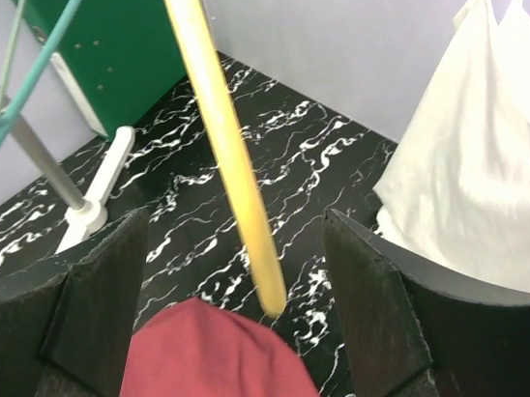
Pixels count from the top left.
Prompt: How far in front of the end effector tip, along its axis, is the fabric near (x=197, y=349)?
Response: 3.8 cm.

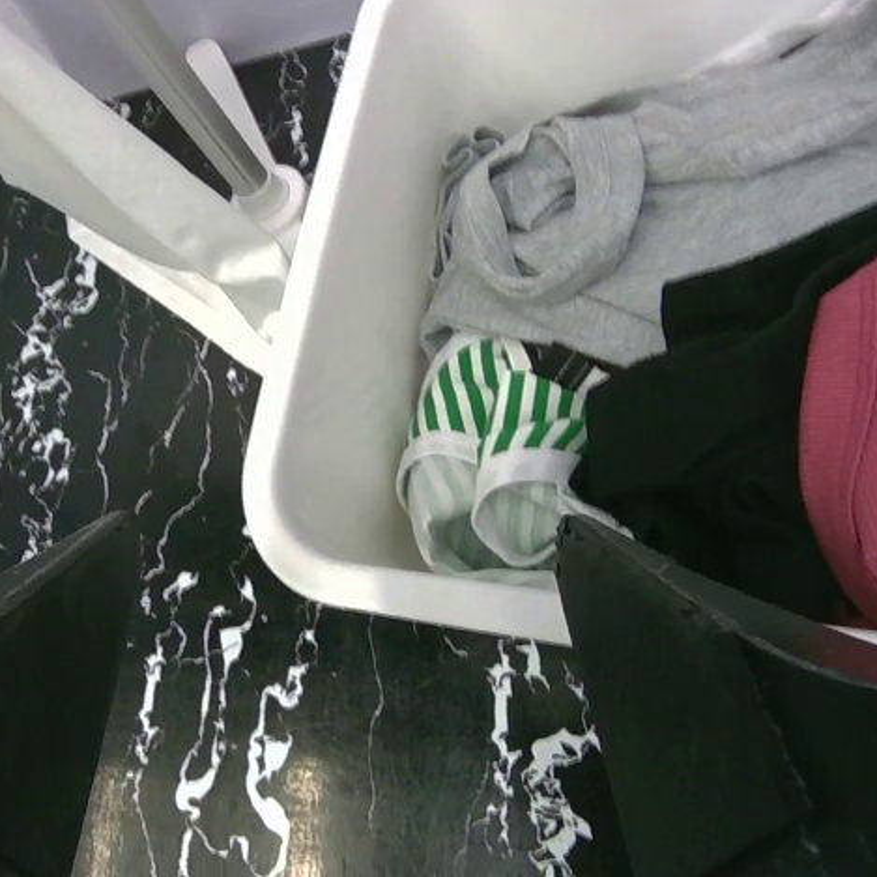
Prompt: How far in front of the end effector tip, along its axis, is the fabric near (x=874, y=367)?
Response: 5.9 cm.

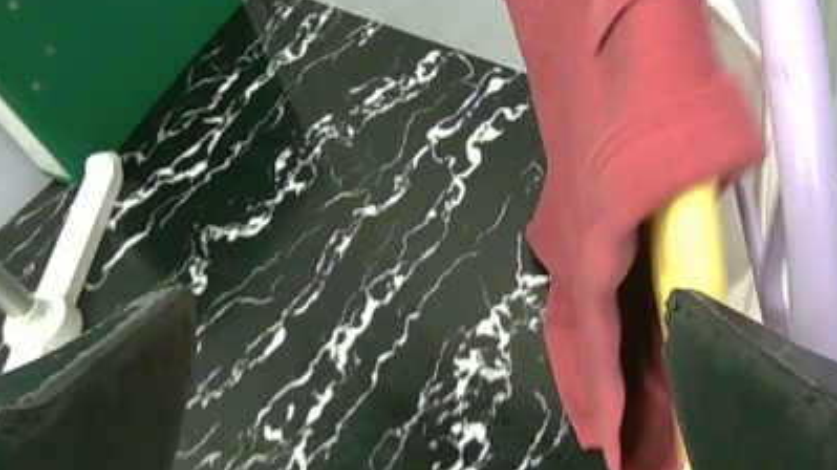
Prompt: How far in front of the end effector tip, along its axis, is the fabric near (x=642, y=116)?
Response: 3.4 cm.

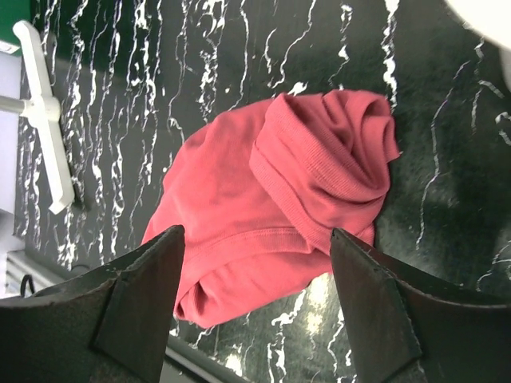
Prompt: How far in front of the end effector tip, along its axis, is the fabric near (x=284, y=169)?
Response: 8.4 cm.

